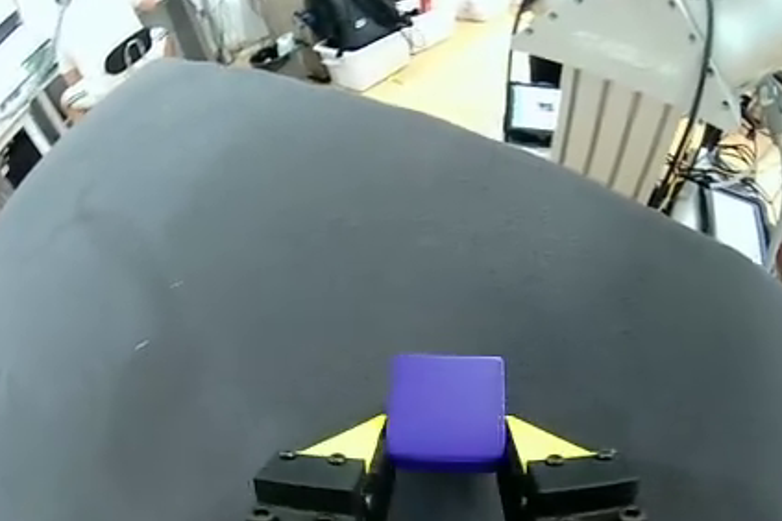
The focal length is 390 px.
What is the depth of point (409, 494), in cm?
11.8
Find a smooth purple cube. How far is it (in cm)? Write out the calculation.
Position in the image: (446, 411)
Edges: (387, 413), (505, 413)
Size in the image = 505 - 387 = 118 px
Actual size ≈ 3.0 cm
Depth = focal length · actual size / size in the image = 390 · 3.0 / 118 = 9.9 cm
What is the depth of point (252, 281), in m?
0.17
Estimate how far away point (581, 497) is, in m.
0.06
